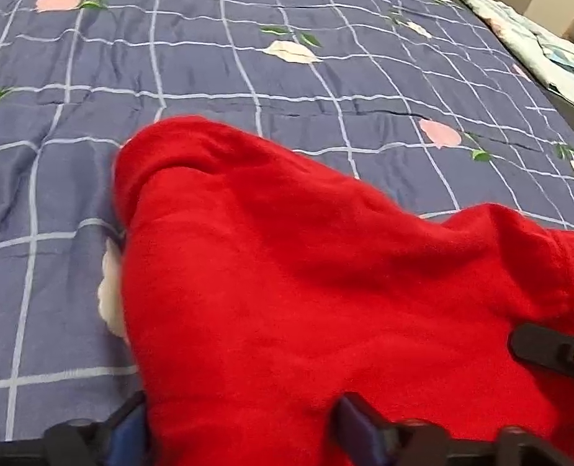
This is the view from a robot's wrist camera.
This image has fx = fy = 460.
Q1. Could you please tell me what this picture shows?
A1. It shows a piece of red fabric over a dark blue-grey patterned sheet, with blurry dark gripper parts along the bottom edge.

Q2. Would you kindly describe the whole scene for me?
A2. A bright red piece of soft fabric fills much of the lower part of the view, with dark gripper parts at the edges. Beneath and behind it lies a blue-grey cloth with a white grid of lines and scattered pink, cream and green shapes. Another pale patterned fabric is partly visible at the top right.

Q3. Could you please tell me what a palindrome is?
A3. A palindrome is a word or phrase that reads the same forwards and backwards.

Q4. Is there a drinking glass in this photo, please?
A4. No, there is no drinking glass in view.

Q5. depth from camera for the surface at <108, 200>
No need to be exact.
A5. 21 centimeters

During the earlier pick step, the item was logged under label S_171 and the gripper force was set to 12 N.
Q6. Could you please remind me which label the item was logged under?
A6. It was S_171.

Q7. Looking at this photo, is the point at pixel <305, 297> or the point at pixel <553, 49> farther from where the picture was taken?
A7. the point at pixel <553, 49>

